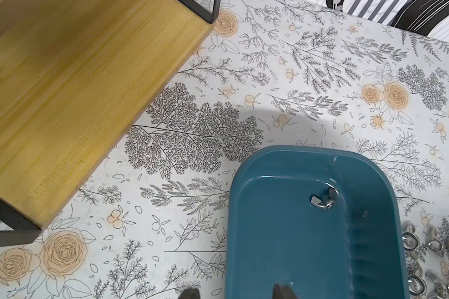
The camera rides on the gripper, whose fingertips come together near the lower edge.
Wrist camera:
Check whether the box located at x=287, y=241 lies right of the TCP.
yes
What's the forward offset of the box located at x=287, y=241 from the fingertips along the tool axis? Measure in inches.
5.4
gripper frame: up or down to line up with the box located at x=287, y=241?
down
